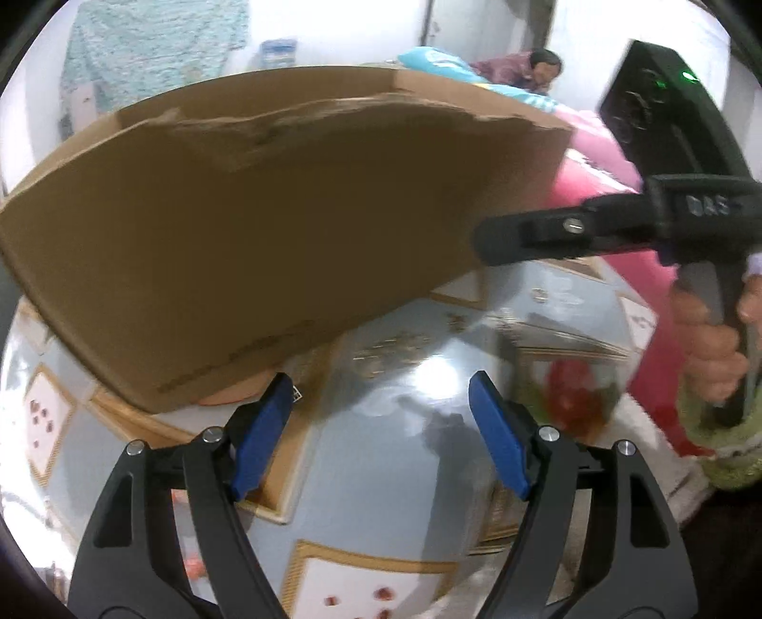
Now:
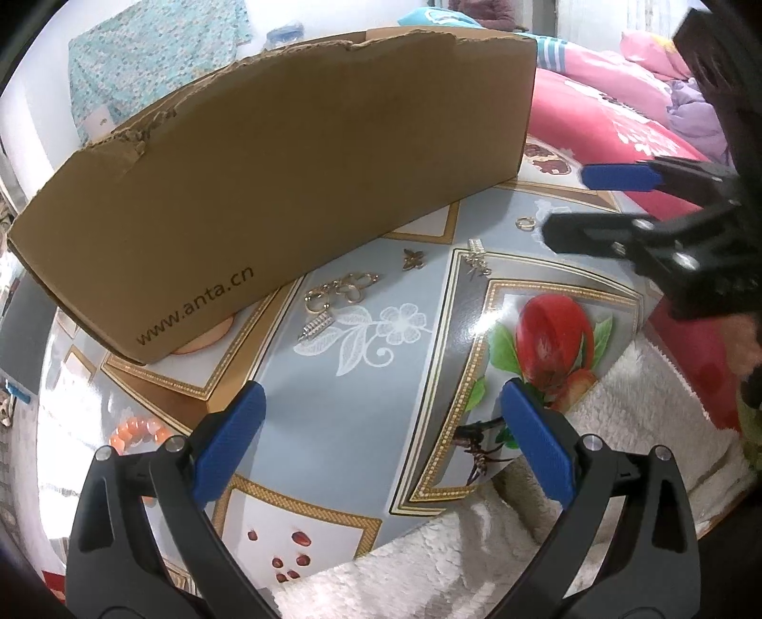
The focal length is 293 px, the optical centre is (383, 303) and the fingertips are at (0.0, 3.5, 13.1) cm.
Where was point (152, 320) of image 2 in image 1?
[183, 368]
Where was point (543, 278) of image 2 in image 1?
[559, 346]
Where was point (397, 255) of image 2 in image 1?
[440, 318]
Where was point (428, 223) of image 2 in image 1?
[462, 287]
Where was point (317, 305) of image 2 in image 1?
[373, 364]
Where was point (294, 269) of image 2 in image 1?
[341, 323]
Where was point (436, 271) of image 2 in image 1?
[477, 336]
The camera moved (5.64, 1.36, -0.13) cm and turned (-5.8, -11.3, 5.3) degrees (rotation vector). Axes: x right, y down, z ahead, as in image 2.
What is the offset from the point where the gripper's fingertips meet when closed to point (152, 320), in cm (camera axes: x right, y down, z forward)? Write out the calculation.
Match in image 1: (183, 368)
Lens distortion: too large to triangulate
Estimated depth ≈ 11.1 cm
Right of the camera ≈ -11.4 cm
Down from the camera ≈ 0.8 cm
Offset = (right, down, depth) − fingertips = (-11.4, 0.8, 11.1) − (0.0, 3.5, 13.1) = (-11.4, -2.7, -2.0) cm
Would the fingertips close on that exact spot? no
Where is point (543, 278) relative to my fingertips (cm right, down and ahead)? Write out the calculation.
Match in image 1: (559, 346)
Lens distortion: too large to triangulate
Estimated depth ≈ 13.8 cm
Right of the camera ≈ 8.4 cm
Down from the camera ≈ -1.3 cm
Offset = (right, down, depth) − fingertips = (8.4, -1.3, 13.8) − (0.0, 3.5, 13.1) = (8.4, -4.8, 0.7) cm
Would the fingertips close on that exact spot? no
